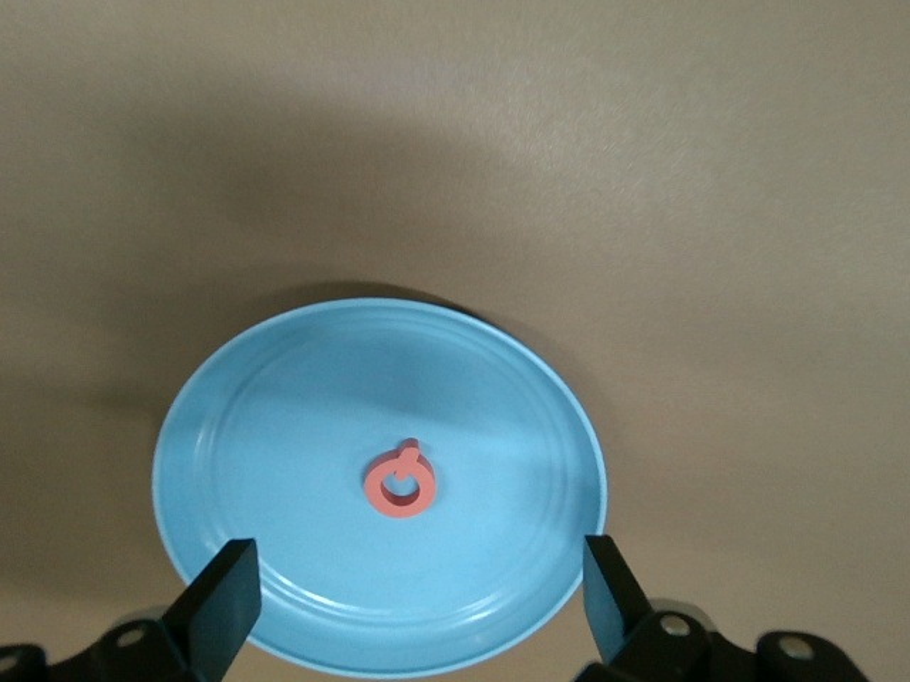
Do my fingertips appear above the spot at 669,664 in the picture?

Yes

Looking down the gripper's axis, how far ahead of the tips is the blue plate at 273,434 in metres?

Around 0.084 meters

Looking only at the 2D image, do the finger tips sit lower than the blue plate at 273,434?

Yes

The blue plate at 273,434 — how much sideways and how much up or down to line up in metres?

Left by 0.071 meters and up by 0.009 meters

